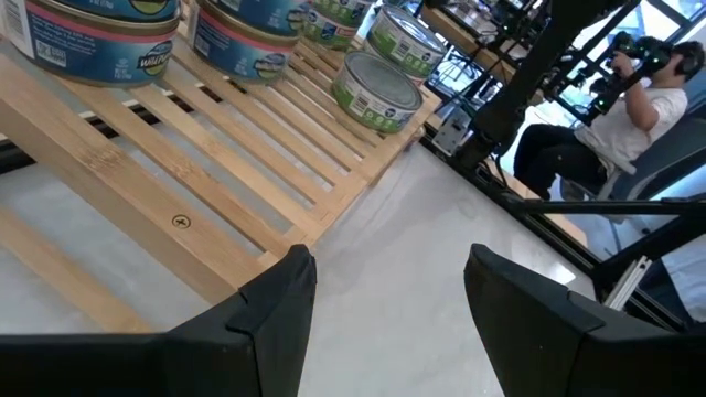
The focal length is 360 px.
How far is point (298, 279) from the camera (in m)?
0.082
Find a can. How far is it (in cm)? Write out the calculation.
Position in the image: (376, 94)
Edges: (343, 67), (408, 120)
Span in the image = sqrt((408 - 343)**2 + (120 - 67)**2) = 84 px
True span ~ 7.5 cm
Distance from the camera = focal length * true span / span in the image = 360 * 7.5 / 84 = 32.1 cm
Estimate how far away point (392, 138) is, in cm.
33.4
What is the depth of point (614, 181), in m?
1.900
